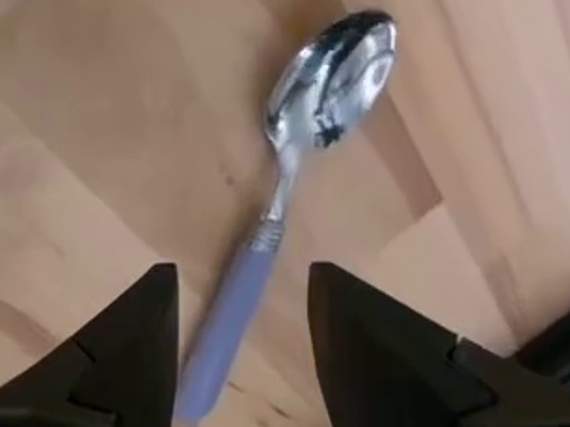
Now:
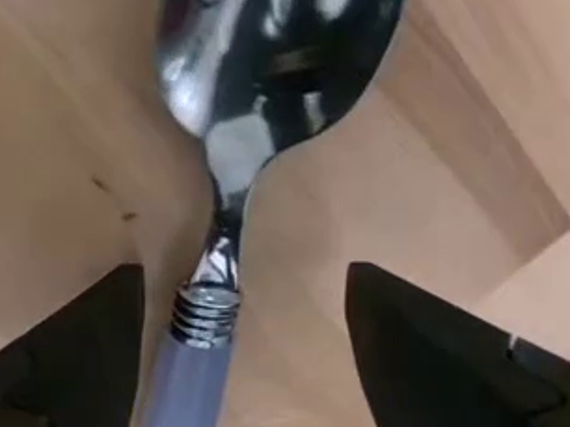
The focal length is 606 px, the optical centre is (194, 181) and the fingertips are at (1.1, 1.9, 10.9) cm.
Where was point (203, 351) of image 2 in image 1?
[260, 254]
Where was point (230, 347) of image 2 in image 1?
[274, 255]
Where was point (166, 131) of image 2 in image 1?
[265, 140]
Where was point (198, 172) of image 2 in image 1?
[273, 168]
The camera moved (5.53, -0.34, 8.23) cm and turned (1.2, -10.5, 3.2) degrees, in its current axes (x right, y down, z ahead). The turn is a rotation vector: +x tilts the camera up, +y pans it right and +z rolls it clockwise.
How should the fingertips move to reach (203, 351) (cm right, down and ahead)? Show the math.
Match in image 1: (260, 254)
Lens distortion: small
With the camera's turn undone = (260, 254) rotated by (-1.2, 10.5, -3.2) degrees = (381, 263)
Shift in x = 381 − 203 = 178 px
Pixels from centre = 381 − 194 = 187 px
Depth = (focal length × move right − pixels from centre × move ahead) / shift = (606 × 5.53 − 187 × 8.23) / 178 = (3351.18 − 1539.01) / 178 = 1812.17 / 178 = 10.2 cm
Right of the camera = (x − centre x) × depth / focal length = (203 − 194) × 10.2 / 606 = 0.2 cm
Down from the camera = (y − centre y) × depth / focal length = (351 − 181) × 10.2 / 606 = 2.9 cm
Offset = (right, down, depth) − fingertips = (0.2, 2.9, 10.2) − (1.1, 1.9, 10.9) = (-0.9, 1.0, -0.7) cm
If I closed now, would that point be between the fingertips? yes
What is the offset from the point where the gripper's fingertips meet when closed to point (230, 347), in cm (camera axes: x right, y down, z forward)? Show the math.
Match in image 1: (274, 255)
Lens distortion: small
With the camera's turn undone = (274, 255) rotated by (-1.2, 10.5, -3.2) degrees = (396, 263)
Shift in x = 396 − 230 = 166 px
Pixels from centre = 396 − 194 = 202 px
Depth = (focal length × move right − pixels from centre × move ahead) / shift = (606 × 5.53 − 202 × 8.23) / 166 = (3351.18 − 1662.46) / 166 = 1688.72 / 166 = 10.2 cm
Right of the camera = (x − centre x) × depth / focal length = (230 − 194) × 10.2 / 606 = 0.6 cm
Down from the camera = (y − centre y) × depth / focal length = (347 − 181) × 10.2 / 606 = 2.8 cm
Offset = (right, down, depth) − fingertips = (0.6, 2.8, 10.2) − (1.1, 1.9, 10.9) = (-0.5, 0.9, -0.7) cm
If I closed now, would that point be between the fingertips? yes
